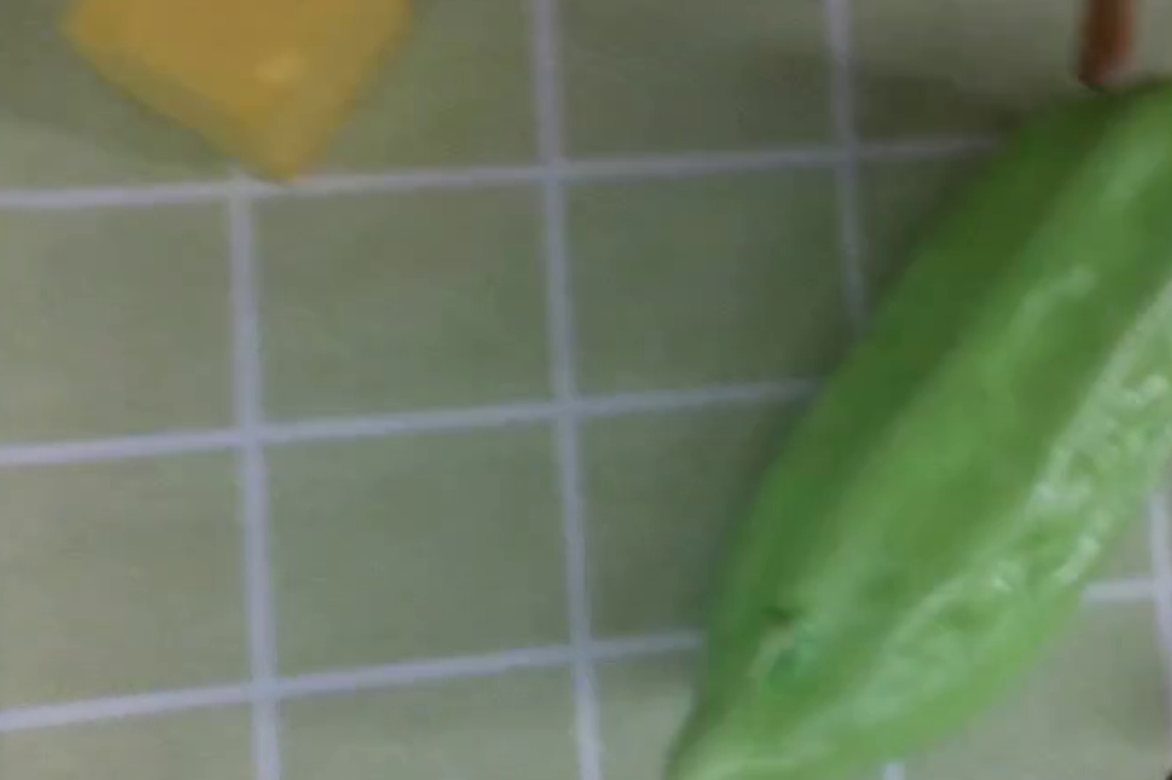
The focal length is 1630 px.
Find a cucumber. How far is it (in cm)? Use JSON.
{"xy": [959, 477], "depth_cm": 21.9}
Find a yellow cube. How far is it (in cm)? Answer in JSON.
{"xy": [237, 17], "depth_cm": 22.2}
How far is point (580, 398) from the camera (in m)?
0.259
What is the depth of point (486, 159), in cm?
26.0
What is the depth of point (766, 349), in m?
0.263
